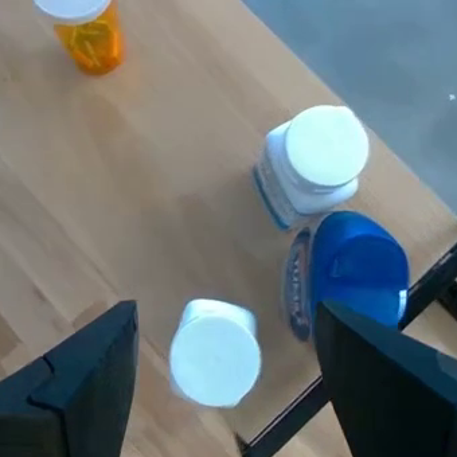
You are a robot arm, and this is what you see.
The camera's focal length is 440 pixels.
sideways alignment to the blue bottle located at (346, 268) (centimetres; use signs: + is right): +6
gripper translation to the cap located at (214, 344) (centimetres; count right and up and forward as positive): [+0, -5, +6]
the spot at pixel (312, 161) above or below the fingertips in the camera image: above
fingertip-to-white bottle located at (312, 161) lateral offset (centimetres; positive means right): +5
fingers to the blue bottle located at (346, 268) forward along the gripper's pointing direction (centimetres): 8
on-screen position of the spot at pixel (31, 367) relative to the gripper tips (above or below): below
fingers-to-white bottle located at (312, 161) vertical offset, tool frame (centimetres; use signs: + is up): +2
